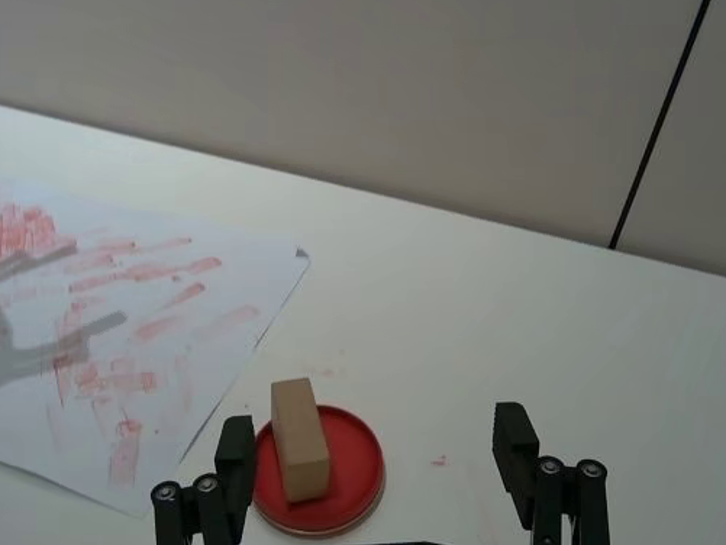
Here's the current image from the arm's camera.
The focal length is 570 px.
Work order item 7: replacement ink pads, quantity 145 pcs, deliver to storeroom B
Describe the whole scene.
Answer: Two black gripper fingers reach over a white surface, where a tan block sits on a round red object. To the left lies a white sheet covered in reddish smears, with a grey shadow falling across it. A plain, pale wall with a dark line on it is behind the surface.
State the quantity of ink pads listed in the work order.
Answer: 145 pcs
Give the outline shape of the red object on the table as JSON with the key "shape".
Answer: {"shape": "round"}
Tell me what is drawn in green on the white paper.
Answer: Nothing; the marks are red.
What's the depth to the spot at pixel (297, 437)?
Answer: Looks like 23.8 cm.
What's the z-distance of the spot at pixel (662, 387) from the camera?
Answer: The spot at pixel (662, 387) sits about 32.1 cm away.
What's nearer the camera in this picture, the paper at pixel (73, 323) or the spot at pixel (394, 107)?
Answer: Closer: the paper at pixel (73, 323)
